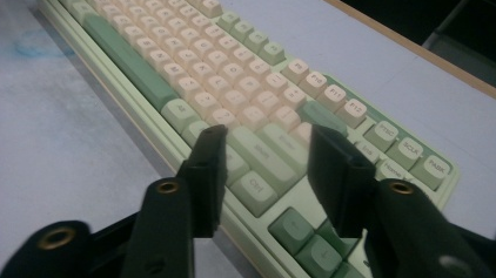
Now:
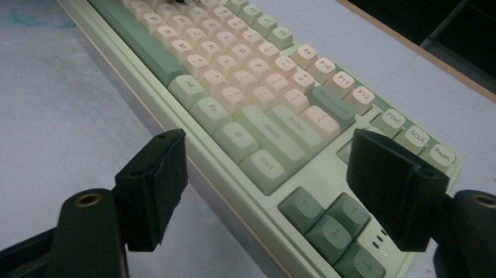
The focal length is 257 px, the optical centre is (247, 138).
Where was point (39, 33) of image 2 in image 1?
[40, 63]
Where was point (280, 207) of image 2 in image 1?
[270, 228]
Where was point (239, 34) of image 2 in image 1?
[230, 53]
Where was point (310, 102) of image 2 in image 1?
[301, 119]
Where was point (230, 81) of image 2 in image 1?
[221, 102]
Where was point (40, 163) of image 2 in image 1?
[41, 193]
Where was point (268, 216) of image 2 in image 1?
[258, 238]
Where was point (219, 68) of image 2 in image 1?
[210, 90]
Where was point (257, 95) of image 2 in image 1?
[248, 115]
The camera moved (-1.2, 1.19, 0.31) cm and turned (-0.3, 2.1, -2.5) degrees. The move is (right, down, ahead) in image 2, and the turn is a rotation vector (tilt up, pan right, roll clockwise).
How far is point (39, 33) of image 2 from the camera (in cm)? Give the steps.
In image 1: (40, 63)
Lens distortion: small
Corrected for the turn = (40, 63) rotated by (0.3, -2.1, 2.5) degrees = (27, 50)
Parallax in y = 50 - 33 = 17 px
Pixels from centre = 50 - 138 = -88 px
Depth = (focal length * move down - pixels from centre * move ahead) / parallax = (257 * 1.19 - (-88) * 0.31) / 17 = (305.83 - (-27.28)) / 17 = 333.11 / 17 = 19.6 cm
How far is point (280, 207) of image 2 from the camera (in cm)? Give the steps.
In image 1: (270, 228)
Lens distortion: small
Corrected for the turn = (270, 228) rotated by (0.3, -2.1, 2.5) degrees = (257, 227)
Parallax in x = 257 - 280 = -23 px
Pixels from centre = 257 - 247 = 10 px
Depth = (focal length * move right - pixels from centre * move ahead) / parallax = (257 * (-1.2) - 10 * 0.31) / (-23) = (-308.4 - 3.1) / (-23) = -311.5 / (-23) = 13.5 cm
